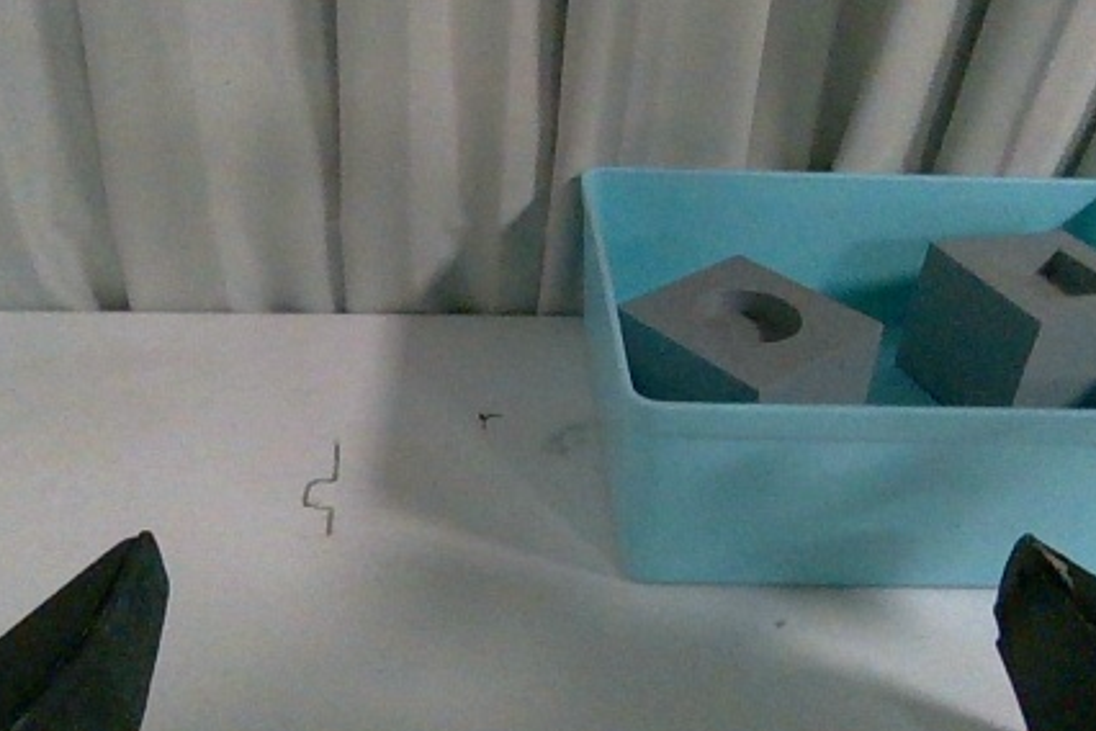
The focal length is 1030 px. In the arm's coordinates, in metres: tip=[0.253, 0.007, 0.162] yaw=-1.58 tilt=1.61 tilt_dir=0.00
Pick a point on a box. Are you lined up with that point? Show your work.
Box: at (881, 498)
Spot straight below the gripper: below the image
Error right in the image ≈ 0.169 m
Error up in the image ≈ 0.263 m
Image right, in the arm's axes = (cos(yaw), sin(yaw)) = (cos(-1.58), sin(-1.58)) = (-0.009, -1.000)
Image up, in the arm's axes = (-sin(yaw), cos(yaw)) = (1.000, -0.009)
Move = error right × image right + error up × image up = 0.169 × (-0.009, -1.000) + 0.263 × (1.000, -0.009) = (0.261, -0.171) m
New position = tip + move = (0.253, 0.007) + (0.261, -0.171) = (0.514, -0.164) m
Distance to move = √(0.261² + (-0.171)²) = 0.312 m
Lined up (within 0.02 m)? 0.312 ≥ 0.02, so no
